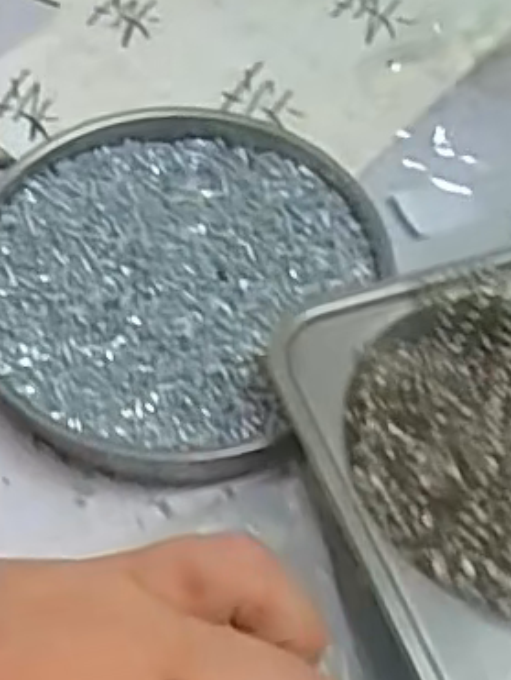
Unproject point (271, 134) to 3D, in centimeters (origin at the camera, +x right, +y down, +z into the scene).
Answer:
(0.6, -7.2, 35.8)

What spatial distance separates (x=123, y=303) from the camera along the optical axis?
1.109 ft

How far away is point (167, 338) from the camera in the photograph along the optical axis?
32.7cm

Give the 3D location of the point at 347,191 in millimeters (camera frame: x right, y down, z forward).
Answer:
(31, -51, 348)

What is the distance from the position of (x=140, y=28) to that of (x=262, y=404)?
7.32 inches

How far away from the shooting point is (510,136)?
395mm

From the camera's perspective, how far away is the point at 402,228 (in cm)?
37.4

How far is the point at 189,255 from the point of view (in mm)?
345

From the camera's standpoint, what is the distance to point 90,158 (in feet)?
1.175

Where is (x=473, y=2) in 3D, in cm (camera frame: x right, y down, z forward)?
(9.0, -14.0, 42.5)

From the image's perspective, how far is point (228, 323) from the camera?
0.333 metres

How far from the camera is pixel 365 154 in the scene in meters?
0.383

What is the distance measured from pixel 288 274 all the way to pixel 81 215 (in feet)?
0.244

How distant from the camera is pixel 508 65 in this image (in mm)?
412
